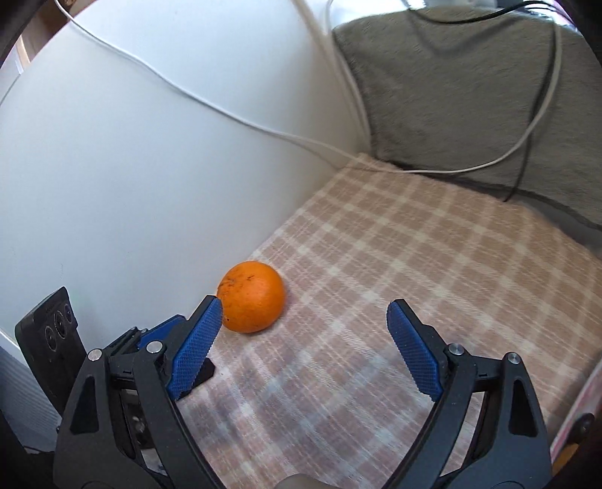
The distance from the camera to the spot at pixel (502, 228) is 16cm.
The distance from the camera to the spot at pixel (265, 178) is 27cm.
The distance from the camera to the spot at pixel (189, 222) is 23cm.
The distance from the camera to the spot at pixel (194, 298) is 27cm.
The distance from the camera to the spot at pixel (257, 421) is 15cm.
